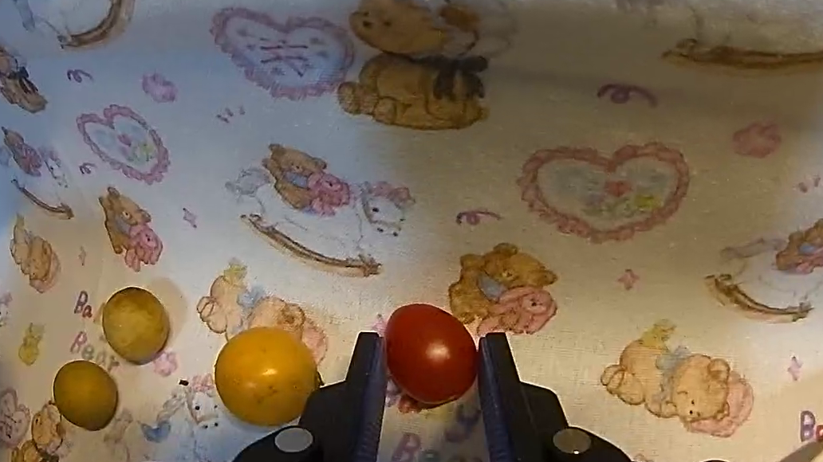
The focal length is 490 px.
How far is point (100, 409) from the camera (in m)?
0.124
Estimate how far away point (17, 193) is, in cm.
15.9
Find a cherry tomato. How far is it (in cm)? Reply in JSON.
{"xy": [429, 343], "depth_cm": 12.1}
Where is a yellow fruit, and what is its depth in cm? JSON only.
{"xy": [265, 372], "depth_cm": 11.6}
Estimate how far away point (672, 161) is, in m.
0.088
